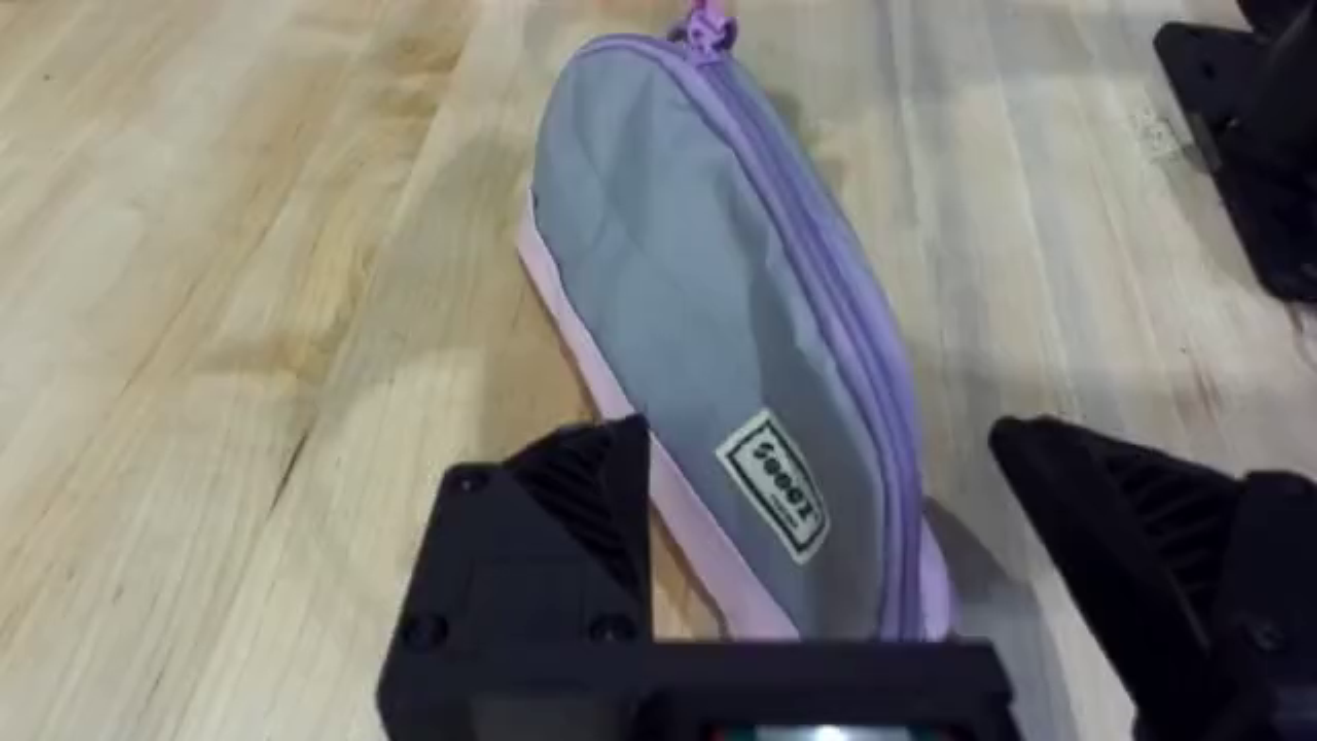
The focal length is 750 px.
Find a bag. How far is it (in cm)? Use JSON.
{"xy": [692, 256], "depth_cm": 22.1}
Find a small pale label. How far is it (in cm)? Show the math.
Pixel: (762, 455)
Endpoints: (740, 429), (821, 537)
Apparent span = √((821 − 740)² + (537 − 429)²) = 135 px
Physical span ≈ 3.7 cm
Distance = focal length × physical span / apparent span = 750 × 3.7 / 135 = 20.6 cm
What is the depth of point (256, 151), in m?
0.329
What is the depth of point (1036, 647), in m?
0.237
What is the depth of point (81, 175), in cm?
31.3
